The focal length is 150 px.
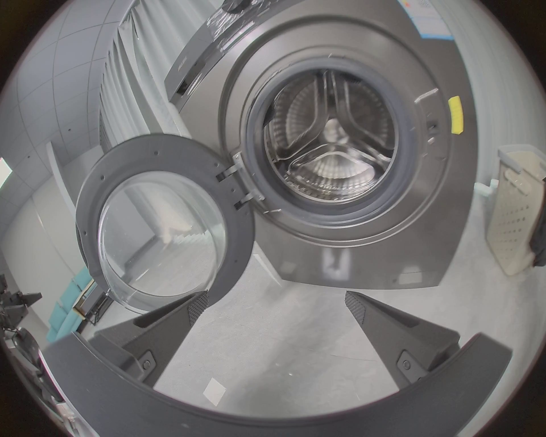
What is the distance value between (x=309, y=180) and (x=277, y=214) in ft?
0.85

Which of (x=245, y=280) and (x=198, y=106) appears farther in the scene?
(x=245, y=280)

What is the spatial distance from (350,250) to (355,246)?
0.02 meters

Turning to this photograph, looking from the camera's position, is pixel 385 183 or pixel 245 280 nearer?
pixel 385 183

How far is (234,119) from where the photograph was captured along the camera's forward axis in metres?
0.27

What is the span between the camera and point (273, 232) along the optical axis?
42.4 cm

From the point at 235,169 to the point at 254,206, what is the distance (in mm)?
115

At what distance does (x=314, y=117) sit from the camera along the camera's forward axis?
0.43 m

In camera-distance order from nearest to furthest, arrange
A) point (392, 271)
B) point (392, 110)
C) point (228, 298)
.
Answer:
point (392, 110)
point (392, 271)
point (228, 298)

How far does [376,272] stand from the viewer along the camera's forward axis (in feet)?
1.11

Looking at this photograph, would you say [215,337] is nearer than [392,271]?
No

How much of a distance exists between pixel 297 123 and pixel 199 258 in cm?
120.4

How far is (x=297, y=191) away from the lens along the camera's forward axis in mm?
395

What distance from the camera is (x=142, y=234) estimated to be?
2181 mm

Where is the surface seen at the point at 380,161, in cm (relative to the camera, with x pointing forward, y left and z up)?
(40.9, -35.6, 18.9)

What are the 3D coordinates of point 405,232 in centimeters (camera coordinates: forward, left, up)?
(24.1, -27.3, -3.0)

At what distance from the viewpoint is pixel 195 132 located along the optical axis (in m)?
0.32

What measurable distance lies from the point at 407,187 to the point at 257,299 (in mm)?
645

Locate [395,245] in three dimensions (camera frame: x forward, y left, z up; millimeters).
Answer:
(269, -270, -59)

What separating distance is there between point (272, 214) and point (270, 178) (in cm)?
9.9

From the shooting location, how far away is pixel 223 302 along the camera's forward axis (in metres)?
0.66

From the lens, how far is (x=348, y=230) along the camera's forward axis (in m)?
0.31

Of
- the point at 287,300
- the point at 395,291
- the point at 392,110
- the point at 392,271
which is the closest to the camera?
the point at 392,110
